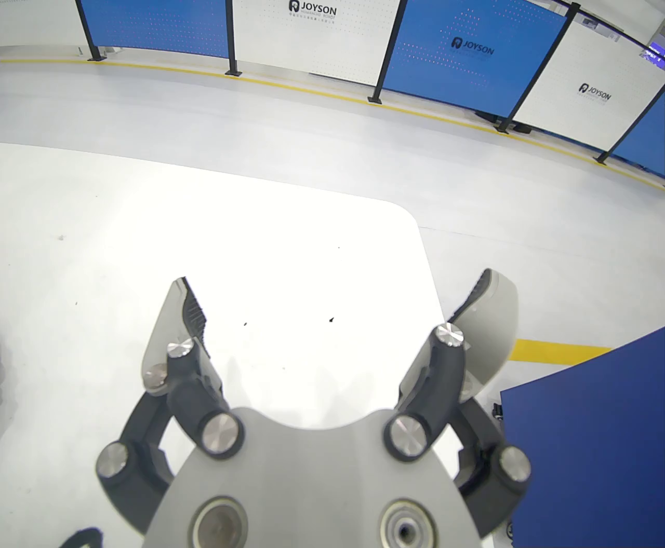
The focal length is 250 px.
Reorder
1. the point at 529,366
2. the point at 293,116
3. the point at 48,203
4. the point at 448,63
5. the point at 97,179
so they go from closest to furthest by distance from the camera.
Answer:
the point at 48,203, the point at 97,179, the point at 529,366, the point at 293,116, the point at 448,63

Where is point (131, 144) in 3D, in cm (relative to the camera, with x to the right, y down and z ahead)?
(-115.6, -76.2, 147.3)

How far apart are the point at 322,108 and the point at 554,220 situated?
2.027 metres

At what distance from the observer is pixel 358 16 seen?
1.964m

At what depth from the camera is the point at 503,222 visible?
5.059ft

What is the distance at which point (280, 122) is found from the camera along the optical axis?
187.6 centimetres

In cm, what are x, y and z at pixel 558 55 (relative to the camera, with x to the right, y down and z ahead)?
(220.5, -197.6, 199.5)

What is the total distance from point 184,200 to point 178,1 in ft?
9.619

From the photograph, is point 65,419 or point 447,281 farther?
point 447,281

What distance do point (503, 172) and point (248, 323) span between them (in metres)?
2.473

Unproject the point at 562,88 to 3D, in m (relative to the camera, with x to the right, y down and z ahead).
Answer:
(2.405, -1.794, 2.187)

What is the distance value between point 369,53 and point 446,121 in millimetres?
1005

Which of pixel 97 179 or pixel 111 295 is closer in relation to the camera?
pixel 111 295

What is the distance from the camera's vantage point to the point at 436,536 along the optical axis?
45 mm

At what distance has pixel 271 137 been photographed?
1725mm

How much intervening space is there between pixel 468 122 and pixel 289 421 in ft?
10.914

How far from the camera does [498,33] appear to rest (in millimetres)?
1938

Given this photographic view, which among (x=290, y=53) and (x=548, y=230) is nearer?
(x=548, y=230)

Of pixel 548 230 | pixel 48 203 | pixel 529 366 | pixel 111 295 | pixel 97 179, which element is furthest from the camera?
pixel 548 230

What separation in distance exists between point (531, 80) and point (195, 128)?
3.068 metres

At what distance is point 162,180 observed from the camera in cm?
37.5

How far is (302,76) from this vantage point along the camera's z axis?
2406 mm

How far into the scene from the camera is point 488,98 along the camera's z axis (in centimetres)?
235.4
